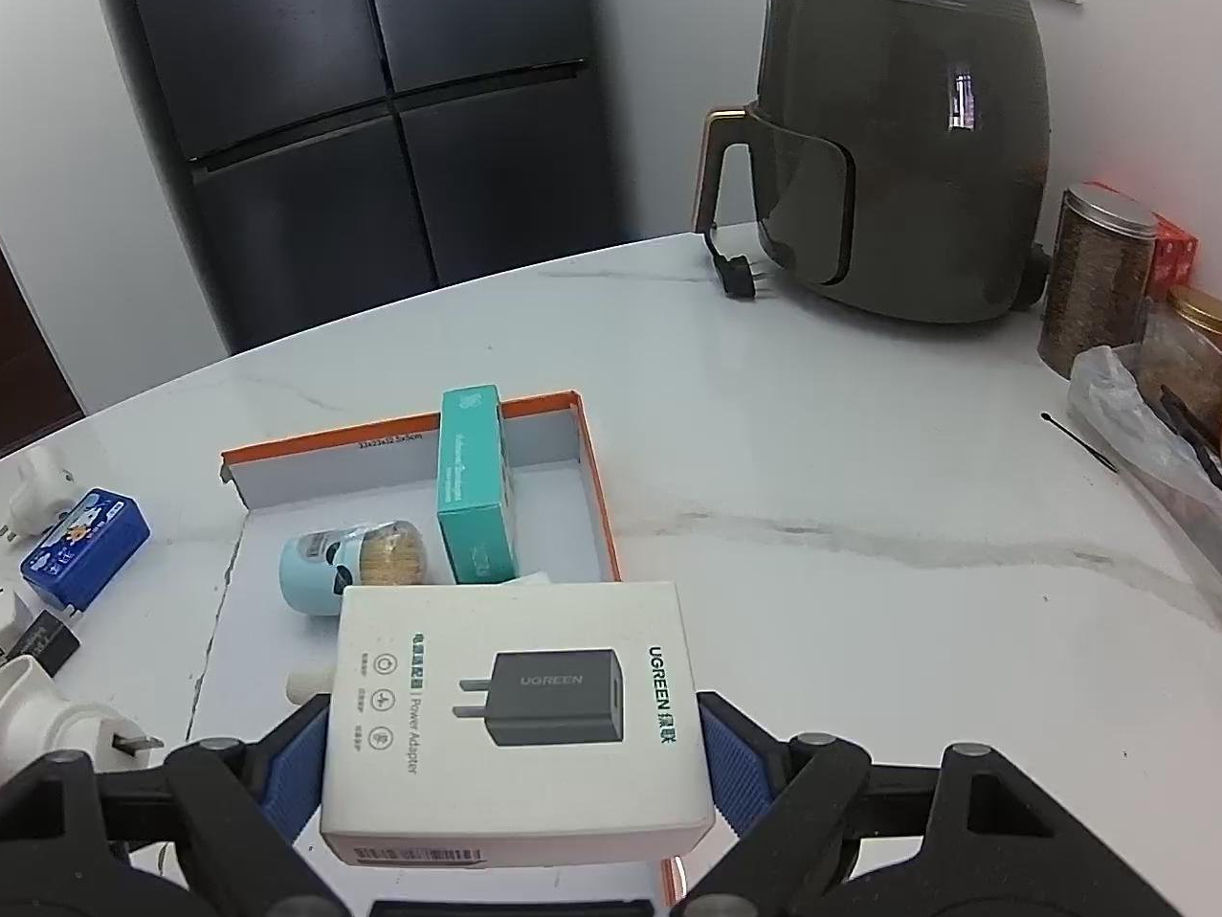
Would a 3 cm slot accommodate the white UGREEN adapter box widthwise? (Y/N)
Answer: N.
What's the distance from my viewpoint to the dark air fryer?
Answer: 39.8 cm.
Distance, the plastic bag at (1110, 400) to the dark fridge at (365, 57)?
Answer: 127.0 cm.
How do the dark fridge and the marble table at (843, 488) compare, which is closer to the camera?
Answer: The marble table.
